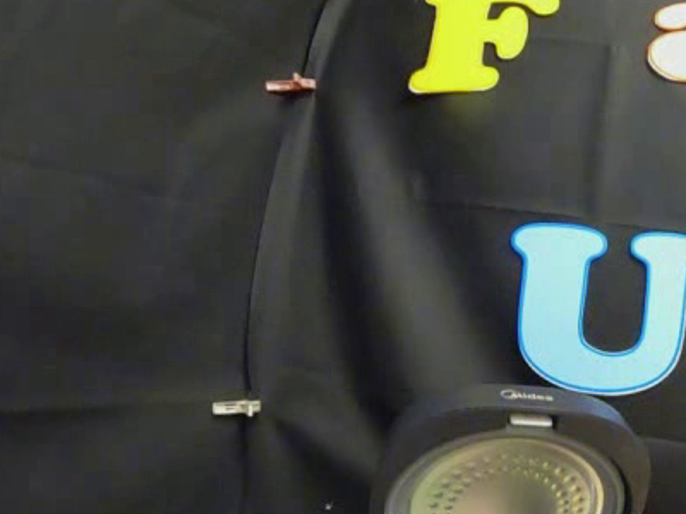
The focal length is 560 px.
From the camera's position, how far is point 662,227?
2.640 ft

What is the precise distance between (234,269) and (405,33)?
669 millimetres

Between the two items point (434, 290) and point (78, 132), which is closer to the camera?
point (78, 132)

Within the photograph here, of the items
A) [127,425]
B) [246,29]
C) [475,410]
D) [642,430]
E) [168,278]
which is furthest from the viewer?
[246,29]

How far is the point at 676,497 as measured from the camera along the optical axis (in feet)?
2.324

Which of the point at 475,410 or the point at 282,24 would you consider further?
the point at 282,24

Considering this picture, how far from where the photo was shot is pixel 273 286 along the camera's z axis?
43.71 inches

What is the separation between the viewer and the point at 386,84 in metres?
1.135

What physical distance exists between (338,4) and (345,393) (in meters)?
1.022

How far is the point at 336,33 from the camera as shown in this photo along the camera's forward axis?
1235 millimetres

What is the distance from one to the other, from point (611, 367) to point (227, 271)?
2.372 feet

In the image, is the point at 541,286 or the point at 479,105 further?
the point at 479,105

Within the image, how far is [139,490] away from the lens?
83.5 centimetres

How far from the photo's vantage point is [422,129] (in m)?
1.076

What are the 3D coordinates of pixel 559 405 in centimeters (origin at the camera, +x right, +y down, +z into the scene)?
(15.5, 12.1, 36.5)

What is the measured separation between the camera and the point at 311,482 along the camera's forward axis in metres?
1.046

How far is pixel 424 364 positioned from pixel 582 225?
1.298 ft

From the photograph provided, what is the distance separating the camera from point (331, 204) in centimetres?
113.8

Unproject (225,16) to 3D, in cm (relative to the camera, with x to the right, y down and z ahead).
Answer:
(-27.3, -55.5, 101.4)

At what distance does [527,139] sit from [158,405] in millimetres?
836

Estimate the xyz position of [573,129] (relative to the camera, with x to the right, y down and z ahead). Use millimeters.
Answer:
(391, -275, 916)

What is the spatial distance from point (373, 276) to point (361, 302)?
62 millimetres

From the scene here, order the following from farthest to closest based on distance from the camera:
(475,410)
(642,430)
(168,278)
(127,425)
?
(168,278)
(127,425)
(642,430)
(475,410)
